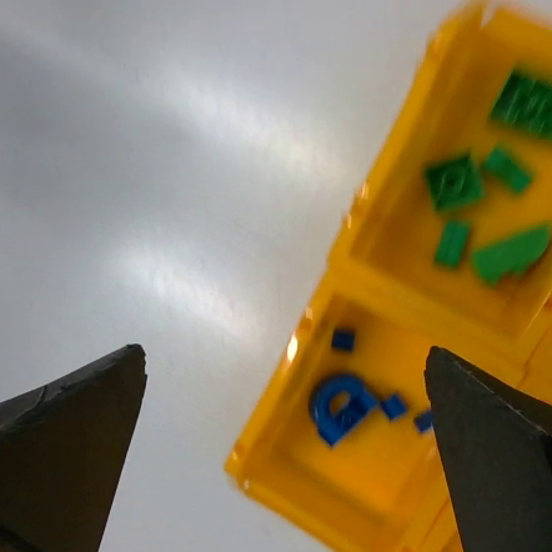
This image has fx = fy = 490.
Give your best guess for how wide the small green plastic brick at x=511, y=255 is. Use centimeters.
2.3 centimeters
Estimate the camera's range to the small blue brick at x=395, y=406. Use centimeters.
33.8 centimeters
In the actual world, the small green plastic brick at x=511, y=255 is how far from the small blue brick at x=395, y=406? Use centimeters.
12.6 centimeters
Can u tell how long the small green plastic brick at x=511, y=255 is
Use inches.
1.7 inches
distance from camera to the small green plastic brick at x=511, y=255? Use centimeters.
28.9 centimeters
